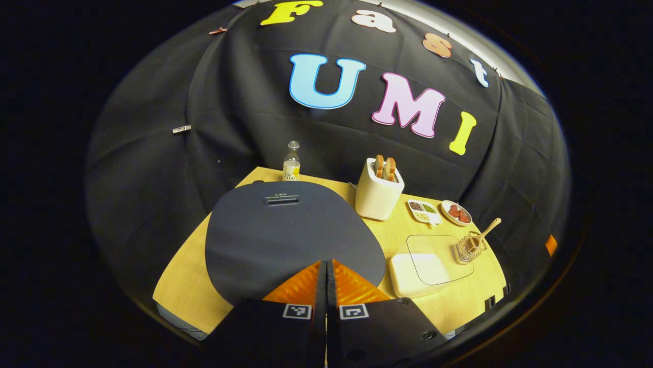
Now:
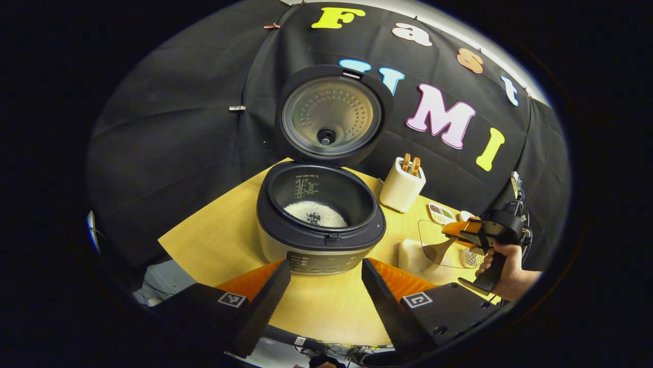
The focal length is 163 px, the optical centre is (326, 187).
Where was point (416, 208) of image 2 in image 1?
[396, 211]
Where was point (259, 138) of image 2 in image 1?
[213, 158]
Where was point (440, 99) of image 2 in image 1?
[406, 88]
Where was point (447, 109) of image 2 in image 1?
[415, 98]
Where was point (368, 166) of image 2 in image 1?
[334, 169]
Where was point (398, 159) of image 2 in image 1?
[368, 161]
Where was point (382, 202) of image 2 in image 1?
[360, 213]
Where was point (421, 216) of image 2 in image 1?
[403, 219]
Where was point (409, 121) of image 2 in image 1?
[375, 116]
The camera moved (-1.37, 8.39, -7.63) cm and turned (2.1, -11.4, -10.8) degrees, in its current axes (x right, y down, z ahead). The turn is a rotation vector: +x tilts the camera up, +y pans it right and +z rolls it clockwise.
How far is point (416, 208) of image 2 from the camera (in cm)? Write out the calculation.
In image 1: (396, 211)
Lens distortion: too large to triangulate
Depth by eye ≈ 60.8 cm
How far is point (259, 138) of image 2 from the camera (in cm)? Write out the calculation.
In image 1: (213, 158)
Lens distortion: too large to triangulate
Depth by eye ≈ 83.0 cm
